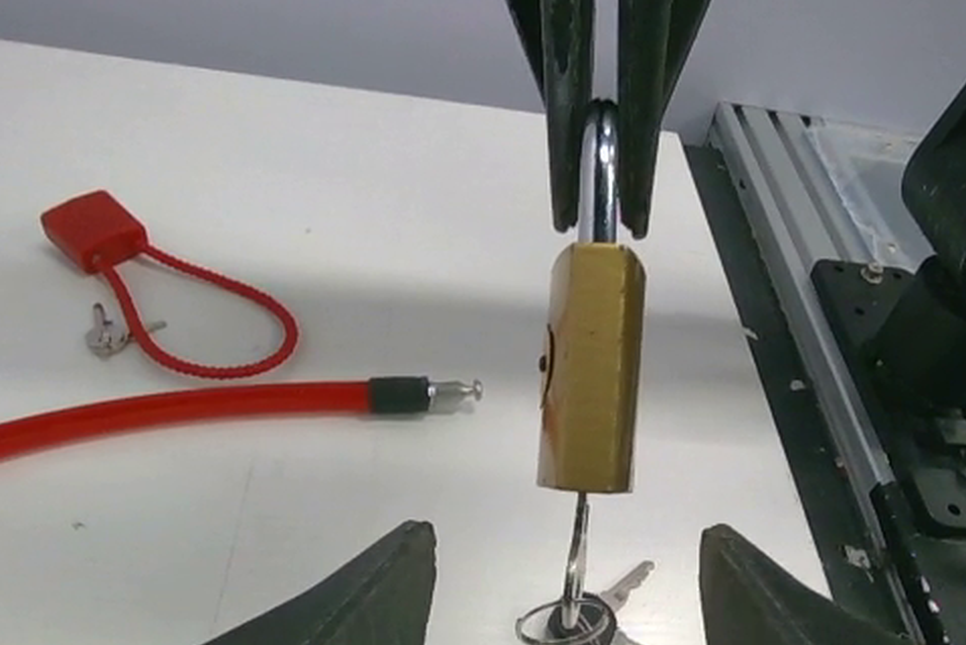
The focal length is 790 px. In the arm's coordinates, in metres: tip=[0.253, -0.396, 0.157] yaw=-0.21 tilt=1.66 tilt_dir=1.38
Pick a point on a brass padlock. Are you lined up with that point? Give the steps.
Brass padlock: pixel (599, 278)
Where the gripper would land if lowered straight down: (562, 539)
Gap right in the picture ≈ -0.002 m
Gap up in the picture ≈ 0.011 m
Picture right, in the arm's axes = (cos(yaw), sin(yaw)) = (cos(-0.21), sin(-0.21)) = (0.978, -0.208)
Picture up, in the arm's axes = (-sin(yaw), cos(yaw)) = (0.208, 0.978)
Move = gap right × picture right + gap up × picture up = -0.002 × (0.978, -0.208) + 0.011 × (0.208, 0.978) = (0.000, 0.011) m
Target = tip + move = (0.253, -0.396) + (0.000, 0.011) = (0.253, -0.385) m
Distance to move = √(0.000² + 0.011²) = 0.011 m
Lined up (within 0.02 m)? 0.011 < 0.02, so yes
